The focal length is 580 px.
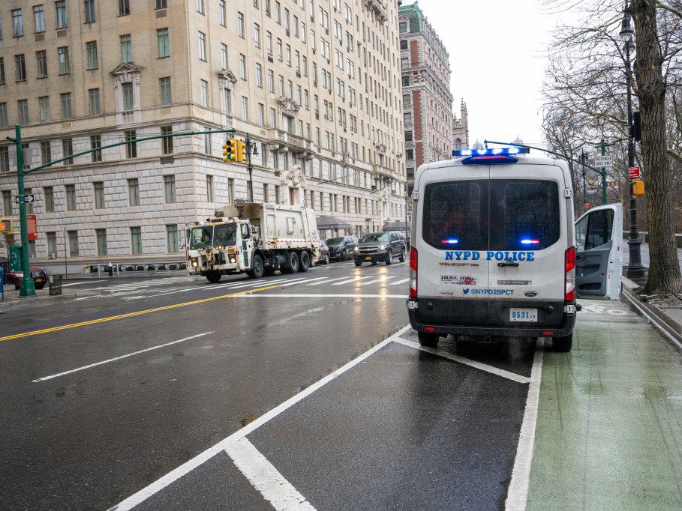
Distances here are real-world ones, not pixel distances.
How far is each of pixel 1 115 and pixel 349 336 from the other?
44.9 metres

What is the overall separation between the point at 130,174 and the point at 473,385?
38.2 m

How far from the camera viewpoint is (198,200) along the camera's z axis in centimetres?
3869

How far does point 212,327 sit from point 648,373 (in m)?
7.30

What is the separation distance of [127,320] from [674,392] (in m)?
10.4

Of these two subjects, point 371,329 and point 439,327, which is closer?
point 439,327

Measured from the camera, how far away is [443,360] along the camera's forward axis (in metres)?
7.37

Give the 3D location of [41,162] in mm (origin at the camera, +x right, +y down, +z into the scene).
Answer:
(-21566, -6676, 42422)

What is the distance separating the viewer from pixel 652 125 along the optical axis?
12.6 metres

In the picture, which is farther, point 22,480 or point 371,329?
point 371,329

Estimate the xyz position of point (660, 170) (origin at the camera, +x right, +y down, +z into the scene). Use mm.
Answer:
(6925, -1845, 12571)

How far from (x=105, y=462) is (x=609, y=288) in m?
9.33

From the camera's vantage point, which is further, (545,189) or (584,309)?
(584,309)

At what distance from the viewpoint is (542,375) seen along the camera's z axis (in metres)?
6.56

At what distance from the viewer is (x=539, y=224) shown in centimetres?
698

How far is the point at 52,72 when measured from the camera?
4232 centimetres

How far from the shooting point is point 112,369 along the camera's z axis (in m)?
7.54

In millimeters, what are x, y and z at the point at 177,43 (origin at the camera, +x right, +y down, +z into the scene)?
(-10732, -13963, 38525)

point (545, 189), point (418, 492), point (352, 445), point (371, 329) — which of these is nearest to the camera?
point (418, 492)

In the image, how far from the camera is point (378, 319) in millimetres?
11108

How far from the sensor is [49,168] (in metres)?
42.4

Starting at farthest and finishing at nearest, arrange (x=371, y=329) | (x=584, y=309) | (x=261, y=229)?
(x=261, y=229) > (x=584, y=309) > (x=371, y=329)

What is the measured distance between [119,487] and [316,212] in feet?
173
